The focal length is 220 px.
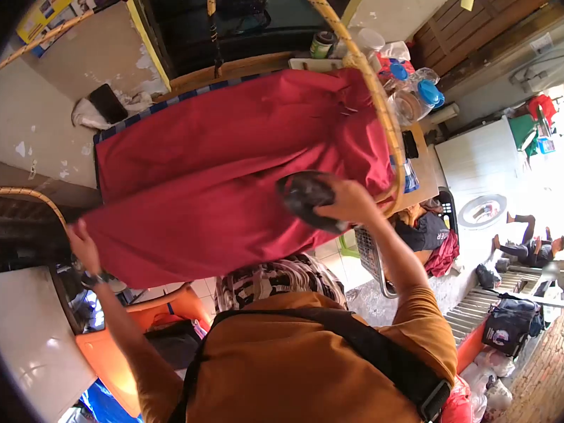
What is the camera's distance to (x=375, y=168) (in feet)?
1.886

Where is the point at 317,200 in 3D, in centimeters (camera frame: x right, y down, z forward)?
(6.4, -1.9, 39.4)

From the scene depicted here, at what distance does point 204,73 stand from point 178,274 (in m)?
0.646

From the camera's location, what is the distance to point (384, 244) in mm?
346

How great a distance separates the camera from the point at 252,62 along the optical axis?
583 mm

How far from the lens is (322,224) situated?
1.711 ft

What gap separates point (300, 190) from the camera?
0.393 m

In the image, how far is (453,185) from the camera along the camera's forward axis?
1379 millimetres

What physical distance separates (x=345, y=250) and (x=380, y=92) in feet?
3.687

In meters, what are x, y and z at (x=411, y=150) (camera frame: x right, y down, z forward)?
(0.460, -0.219, 0.658)

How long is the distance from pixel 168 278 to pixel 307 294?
0.446 m

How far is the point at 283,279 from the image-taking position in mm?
409

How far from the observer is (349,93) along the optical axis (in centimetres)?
59.0

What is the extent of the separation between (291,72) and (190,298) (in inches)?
37.54

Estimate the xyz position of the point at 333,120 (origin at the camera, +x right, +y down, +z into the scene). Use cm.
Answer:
(14.9, -26.9, 58.8)

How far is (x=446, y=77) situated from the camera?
968mm
